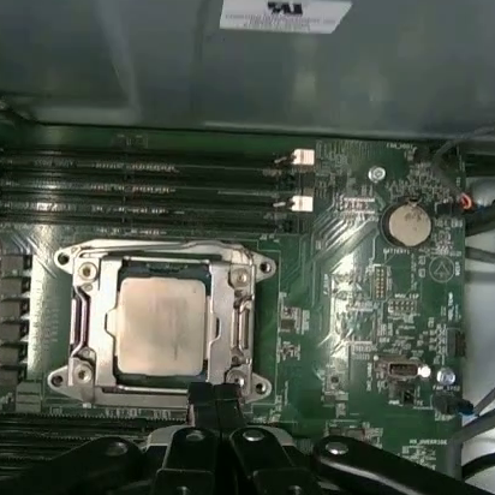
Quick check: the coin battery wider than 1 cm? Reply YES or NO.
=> YES
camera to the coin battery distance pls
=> approximately 22.0 cm
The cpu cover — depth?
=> approximately 21.5 cm
